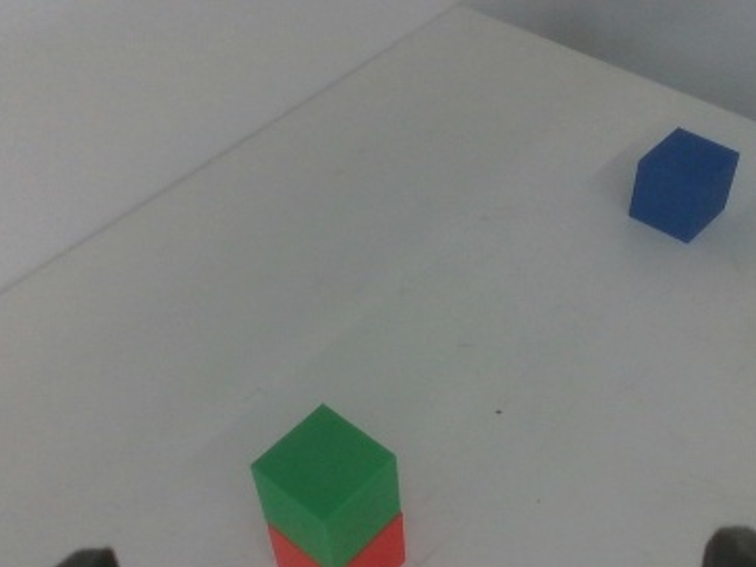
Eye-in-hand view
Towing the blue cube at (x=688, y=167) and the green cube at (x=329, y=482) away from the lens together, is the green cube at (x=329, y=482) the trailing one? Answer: Yes
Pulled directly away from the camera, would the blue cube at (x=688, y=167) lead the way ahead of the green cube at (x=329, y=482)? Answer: Yes
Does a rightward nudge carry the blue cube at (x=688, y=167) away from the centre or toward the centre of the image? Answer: Away from the centre
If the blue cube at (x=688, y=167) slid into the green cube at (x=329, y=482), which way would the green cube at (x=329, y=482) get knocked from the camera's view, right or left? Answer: Left
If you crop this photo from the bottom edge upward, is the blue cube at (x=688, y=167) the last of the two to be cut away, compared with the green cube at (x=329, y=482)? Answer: Yes
